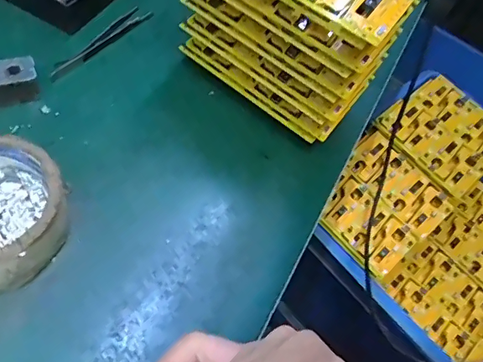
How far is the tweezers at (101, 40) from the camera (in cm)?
41.7
